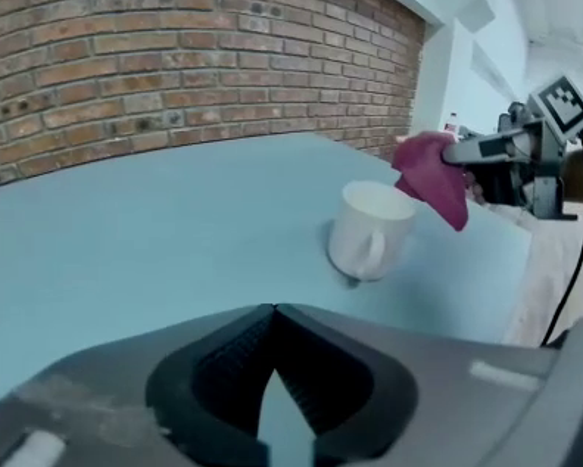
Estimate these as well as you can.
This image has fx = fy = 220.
By my estimate, the white mug at pixel (371, 229) is 22 cm from the camera.
Given the spot at (186, 164) and the light blue table at pixel (84, 251), the farther one from the lens is the spot at (186, 164).
The spot at (273, 282) lies at roughly 25 cm from the camera.
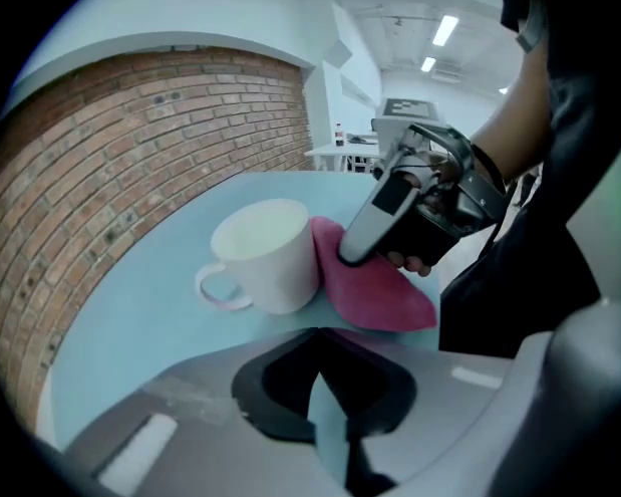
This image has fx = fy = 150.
By my estimate, the spot at (391, 271) is 12 cm from the camera.
Given the spot at (290, 144) and the spot at (321, 387), the farther one from the lens is the spot at (290, 144).
The spot at (362, 121) lies at roughly 212 cm from the camera.
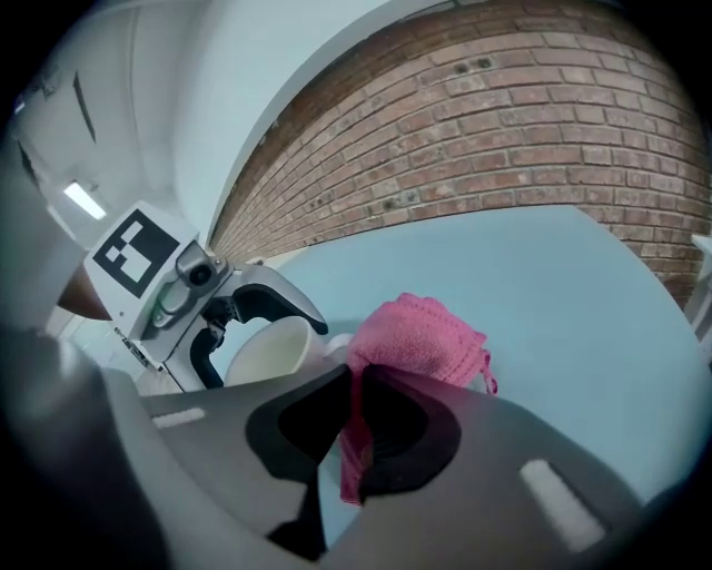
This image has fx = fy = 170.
By my estimate, the spot at (503, 214) is 36 cm from the camera.
Given the cloth at pixel (417, 335) and the spot at (353, 206), the farther one from the lens is the spot at (353, 206).
The spot at (477, 261) lies at roughly 25 cm from the camera.
